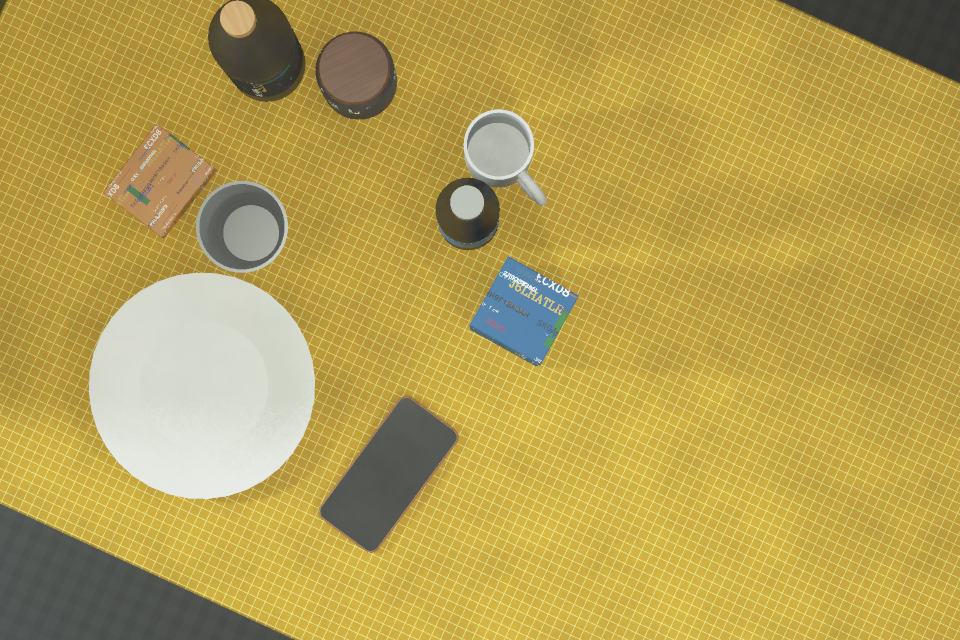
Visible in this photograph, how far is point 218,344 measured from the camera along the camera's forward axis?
2442mm

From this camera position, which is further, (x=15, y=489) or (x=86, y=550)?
(x=86, y=550)

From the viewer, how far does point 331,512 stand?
2433 mm

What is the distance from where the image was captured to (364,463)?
7.987 feet

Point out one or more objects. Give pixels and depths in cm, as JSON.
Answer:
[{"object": "jar", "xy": [356, 75], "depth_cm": 234.2}, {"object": "plate", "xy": [201, 385], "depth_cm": 244.1}]

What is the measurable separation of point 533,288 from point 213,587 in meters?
0.46

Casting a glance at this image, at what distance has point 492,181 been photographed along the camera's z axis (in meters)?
2.38

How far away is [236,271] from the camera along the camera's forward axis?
2.35 m

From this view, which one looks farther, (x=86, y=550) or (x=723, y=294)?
(x=86, y=550)

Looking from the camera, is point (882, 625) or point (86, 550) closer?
point (882, 625)

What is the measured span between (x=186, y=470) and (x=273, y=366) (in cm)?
13.2

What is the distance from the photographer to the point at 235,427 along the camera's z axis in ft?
8.00

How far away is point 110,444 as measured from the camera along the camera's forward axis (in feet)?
7.95

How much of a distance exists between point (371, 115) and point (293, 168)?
0.312ft

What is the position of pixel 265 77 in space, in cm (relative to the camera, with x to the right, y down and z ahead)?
(-19.7, -22.2, 228.1)

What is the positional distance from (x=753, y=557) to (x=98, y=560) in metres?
1.05

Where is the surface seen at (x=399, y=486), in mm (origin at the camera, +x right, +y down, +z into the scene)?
(-79, 163, 2434)

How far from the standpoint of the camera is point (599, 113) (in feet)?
8.05
